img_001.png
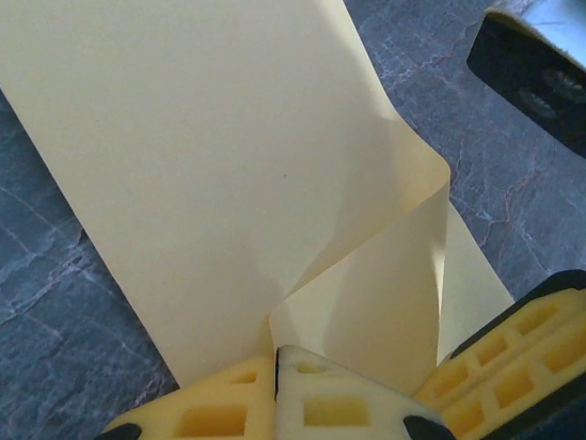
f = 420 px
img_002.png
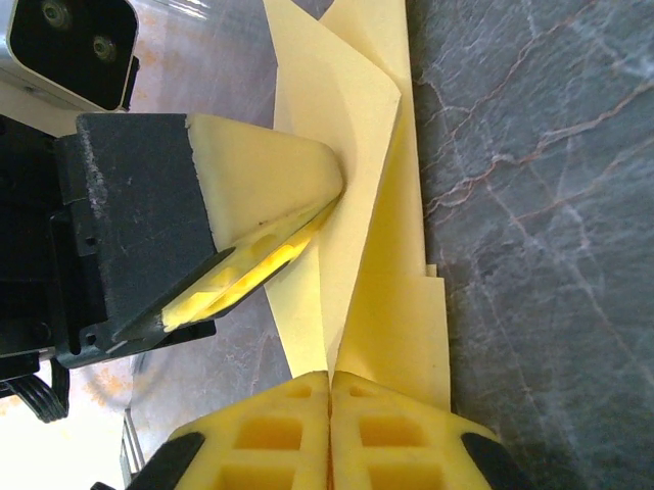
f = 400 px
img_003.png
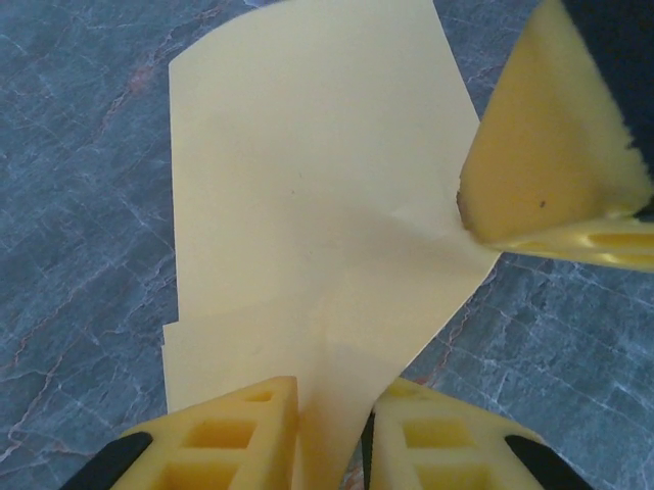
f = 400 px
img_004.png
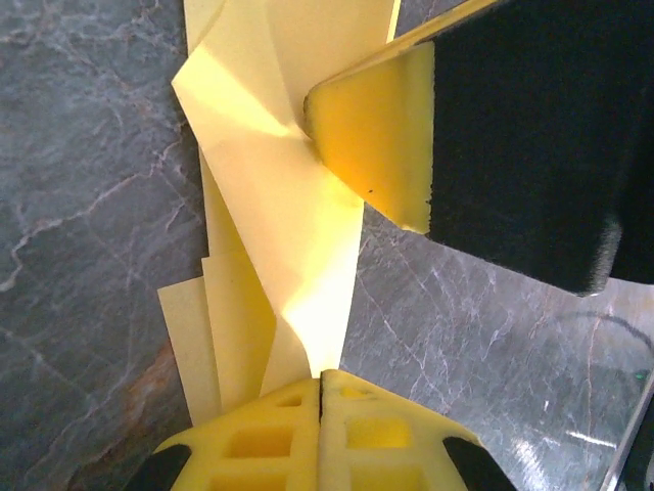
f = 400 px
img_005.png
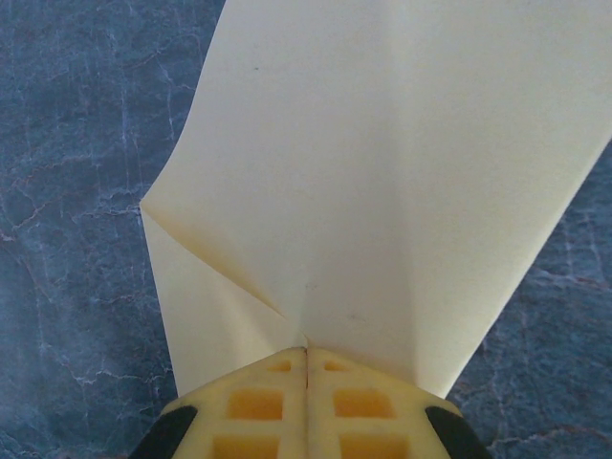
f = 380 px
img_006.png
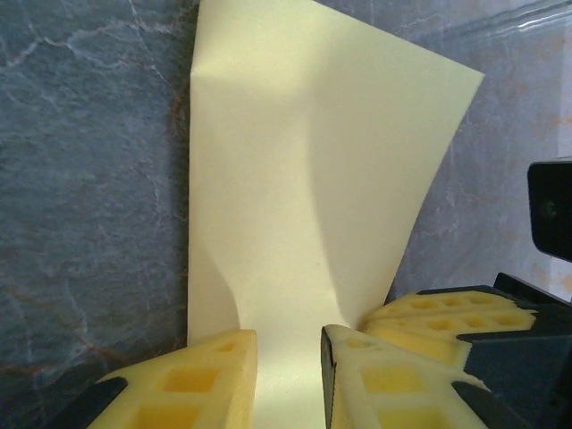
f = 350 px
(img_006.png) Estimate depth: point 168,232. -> About 8.3 centimeters
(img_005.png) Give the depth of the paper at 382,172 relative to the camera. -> About 8.6 centimeters
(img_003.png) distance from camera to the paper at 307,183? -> About 14.6 centimeters
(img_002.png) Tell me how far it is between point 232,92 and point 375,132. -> About 17.9 centimeters
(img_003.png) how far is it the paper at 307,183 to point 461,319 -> About 7.0 centimeters
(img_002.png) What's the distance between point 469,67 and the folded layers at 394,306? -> About 5.7 centimeters
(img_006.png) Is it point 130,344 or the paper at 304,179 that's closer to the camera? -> Point 130,344
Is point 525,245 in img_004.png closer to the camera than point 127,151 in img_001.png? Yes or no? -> Yes
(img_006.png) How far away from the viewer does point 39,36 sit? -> About 6.3 centimeters
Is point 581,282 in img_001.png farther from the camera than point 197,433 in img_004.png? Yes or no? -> Yes
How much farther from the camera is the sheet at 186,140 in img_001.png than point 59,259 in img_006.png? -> 3.4 centimeters
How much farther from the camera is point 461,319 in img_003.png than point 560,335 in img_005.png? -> 5.4 centimeters
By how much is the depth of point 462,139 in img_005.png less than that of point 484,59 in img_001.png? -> 2.4 centimeters
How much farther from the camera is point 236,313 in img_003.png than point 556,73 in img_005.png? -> 5.7 centimeters
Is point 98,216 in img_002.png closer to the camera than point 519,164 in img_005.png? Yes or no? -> No
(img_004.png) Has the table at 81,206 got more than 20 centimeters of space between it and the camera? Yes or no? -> No
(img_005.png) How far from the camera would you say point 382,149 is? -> About 8.6 centimeters
